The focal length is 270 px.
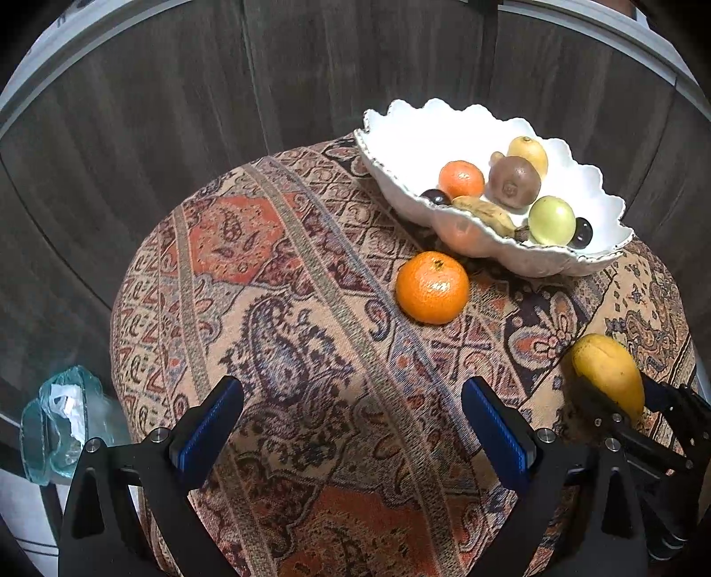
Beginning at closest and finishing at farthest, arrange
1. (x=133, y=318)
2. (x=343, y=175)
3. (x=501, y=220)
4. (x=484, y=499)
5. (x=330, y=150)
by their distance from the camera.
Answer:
(x=484, y=499), (x=501, y=220), (x=133, y=318), (x=343, y=175), (x=330, y=150)

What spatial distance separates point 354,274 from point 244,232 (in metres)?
0.114

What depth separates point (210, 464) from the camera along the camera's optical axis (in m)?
0.070

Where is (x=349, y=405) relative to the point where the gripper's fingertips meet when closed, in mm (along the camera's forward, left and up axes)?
(16, 1, -24)

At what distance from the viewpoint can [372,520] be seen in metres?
0.108

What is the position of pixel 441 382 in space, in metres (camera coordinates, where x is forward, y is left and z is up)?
(0.153, -0.054, -0.049)

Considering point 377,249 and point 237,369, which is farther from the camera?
point 377,249

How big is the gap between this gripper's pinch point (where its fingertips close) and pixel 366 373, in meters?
0.029

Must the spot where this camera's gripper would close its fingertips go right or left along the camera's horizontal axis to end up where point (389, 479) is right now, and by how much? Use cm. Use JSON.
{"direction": "right", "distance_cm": 2.0}

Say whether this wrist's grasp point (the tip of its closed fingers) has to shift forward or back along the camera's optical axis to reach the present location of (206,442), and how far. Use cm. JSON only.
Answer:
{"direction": "back", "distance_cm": 6.0}

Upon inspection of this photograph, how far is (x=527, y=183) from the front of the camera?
0.653 feet

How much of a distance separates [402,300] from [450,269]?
0.035 metres

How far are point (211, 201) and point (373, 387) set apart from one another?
0.858 feet

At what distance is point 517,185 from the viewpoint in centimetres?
20.3

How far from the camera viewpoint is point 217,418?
81mm

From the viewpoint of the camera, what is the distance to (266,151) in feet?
1.170

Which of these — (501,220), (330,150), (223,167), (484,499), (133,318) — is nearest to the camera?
(484,499)

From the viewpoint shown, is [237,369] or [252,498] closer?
[252,498]

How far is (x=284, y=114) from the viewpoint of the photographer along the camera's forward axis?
0.323 m

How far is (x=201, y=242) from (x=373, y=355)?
7.53 inches

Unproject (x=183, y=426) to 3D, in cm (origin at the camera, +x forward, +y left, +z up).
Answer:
(6.8, 5.4, -4.0)

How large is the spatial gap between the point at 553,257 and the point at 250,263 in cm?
21.6

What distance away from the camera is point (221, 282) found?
198 mm

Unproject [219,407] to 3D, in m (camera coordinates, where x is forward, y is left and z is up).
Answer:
(0.084, 0.047, -0.038)

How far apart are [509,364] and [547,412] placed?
45 millimetres

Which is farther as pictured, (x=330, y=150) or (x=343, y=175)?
(x=330, y=150)

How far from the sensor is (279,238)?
22.4 cm
